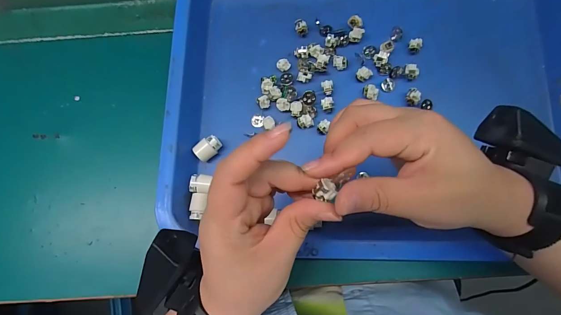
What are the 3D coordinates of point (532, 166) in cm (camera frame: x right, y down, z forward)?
(17.2, 0.6, 20.1)

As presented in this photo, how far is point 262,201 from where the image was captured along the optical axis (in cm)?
19.3

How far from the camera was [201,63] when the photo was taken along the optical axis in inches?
14.10

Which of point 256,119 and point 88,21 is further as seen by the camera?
point 88,21

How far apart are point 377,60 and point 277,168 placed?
215 millimetres

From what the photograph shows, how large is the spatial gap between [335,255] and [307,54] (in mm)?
216

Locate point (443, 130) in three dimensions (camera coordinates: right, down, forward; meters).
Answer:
(0.093, -0.015, 0.170)

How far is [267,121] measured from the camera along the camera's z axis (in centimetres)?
32.6

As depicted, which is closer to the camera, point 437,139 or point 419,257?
point 437,139

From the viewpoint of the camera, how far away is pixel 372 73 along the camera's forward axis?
0.33 meters

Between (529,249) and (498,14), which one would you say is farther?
(498,14)

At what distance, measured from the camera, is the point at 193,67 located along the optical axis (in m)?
0.35

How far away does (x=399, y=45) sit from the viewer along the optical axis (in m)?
0.34

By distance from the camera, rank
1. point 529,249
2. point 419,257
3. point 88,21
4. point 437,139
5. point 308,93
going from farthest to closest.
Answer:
point 88,21
point 308,93
point 419,257
point 529,249
point 437,139

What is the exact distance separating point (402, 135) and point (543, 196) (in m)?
0.10

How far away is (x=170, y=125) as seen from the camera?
31.2 centimetres

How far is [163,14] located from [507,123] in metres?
0.39

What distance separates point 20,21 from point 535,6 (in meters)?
0.63

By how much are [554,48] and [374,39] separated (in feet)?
0.63

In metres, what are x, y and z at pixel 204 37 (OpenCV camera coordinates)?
(-0.092, -0.146, 0.371)

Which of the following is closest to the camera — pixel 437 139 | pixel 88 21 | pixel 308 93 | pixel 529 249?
pixel 437 139

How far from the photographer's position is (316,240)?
0.28m

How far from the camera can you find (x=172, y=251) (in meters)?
0.21
